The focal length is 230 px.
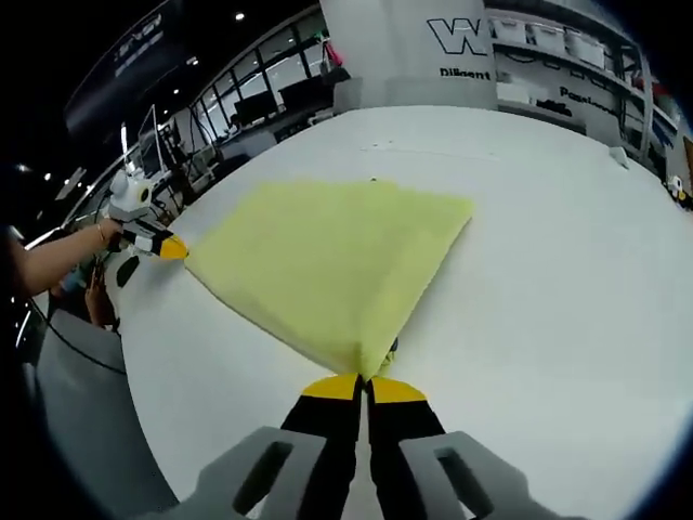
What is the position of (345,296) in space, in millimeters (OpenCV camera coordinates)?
(-10, 18, 167)

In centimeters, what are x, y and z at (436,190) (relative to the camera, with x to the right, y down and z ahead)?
(9.4, -9.9, 25.5)

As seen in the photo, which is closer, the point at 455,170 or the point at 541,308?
the point at 541,308

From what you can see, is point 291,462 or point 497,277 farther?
point 497,277

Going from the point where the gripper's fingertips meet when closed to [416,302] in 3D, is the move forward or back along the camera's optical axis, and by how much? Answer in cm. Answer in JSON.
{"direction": "forward", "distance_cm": 2.5}

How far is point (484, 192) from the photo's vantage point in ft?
0.773

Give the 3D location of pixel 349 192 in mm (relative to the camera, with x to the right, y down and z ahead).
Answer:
(-13, -101, 280)

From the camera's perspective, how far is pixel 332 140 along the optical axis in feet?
1.735

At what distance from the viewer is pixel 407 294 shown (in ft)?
0.510

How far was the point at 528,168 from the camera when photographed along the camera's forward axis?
10.36 inches

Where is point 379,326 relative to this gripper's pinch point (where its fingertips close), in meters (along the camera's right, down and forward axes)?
(0.001, -0.020, 0.015)

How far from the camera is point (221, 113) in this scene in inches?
147.26

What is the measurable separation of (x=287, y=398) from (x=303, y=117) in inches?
98.48

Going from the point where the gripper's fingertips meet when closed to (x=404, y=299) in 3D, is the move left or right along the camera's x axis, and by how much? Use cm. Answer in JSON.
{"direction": "right", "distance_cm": 1.9}

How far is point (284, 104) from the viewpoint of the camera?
288.5 cm

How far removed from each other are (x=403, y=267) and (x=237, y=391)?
0.161 m

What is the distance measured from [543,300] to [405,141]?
40.1cm

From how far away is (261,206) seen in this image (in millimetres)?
326

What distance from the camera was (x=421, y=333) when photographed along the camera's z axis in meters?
0.144

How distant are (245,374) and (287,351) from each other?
4.1 centimetres

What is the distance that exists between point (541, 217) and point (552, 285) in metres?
0.098

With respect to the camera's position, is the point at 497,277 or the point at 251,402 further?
the point at 497,277

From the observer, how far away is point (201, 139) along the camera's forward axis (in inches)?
166.92

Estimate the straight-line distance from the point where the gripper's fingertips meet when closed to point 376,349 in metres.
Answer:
0.010

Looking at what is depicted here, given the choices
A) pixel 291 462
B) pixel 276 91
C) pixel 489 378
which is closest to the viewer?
pixel 291 462

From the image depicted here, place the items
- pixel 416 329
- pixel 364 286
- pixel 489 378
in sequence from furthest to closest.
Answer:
pixel 364 286 → pixel 416 329 → pixel 489 378

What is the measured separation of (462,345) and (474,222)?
0.130 meters
